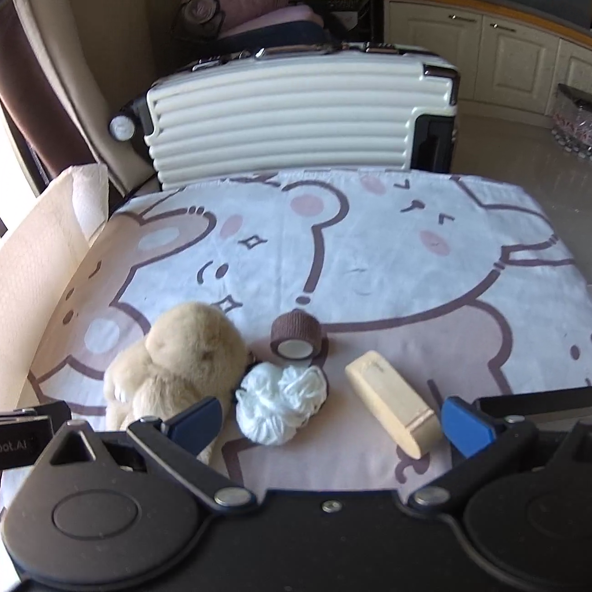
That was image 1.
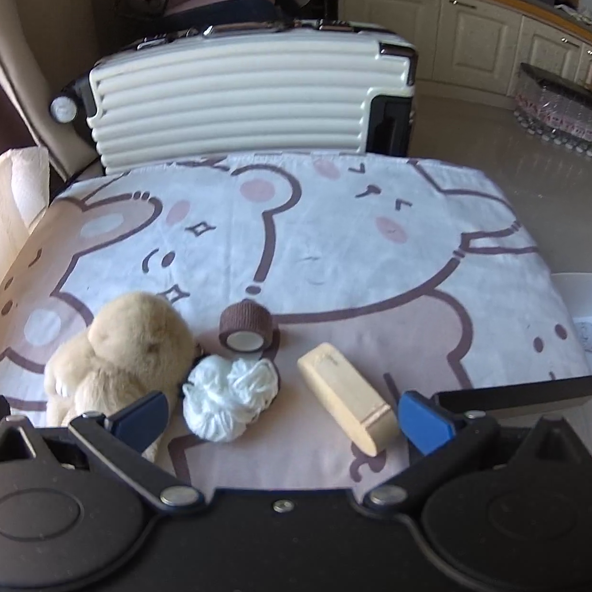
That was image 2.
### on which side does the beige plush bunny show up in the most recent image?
left

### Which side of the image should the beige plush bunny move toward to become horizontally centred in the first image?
right

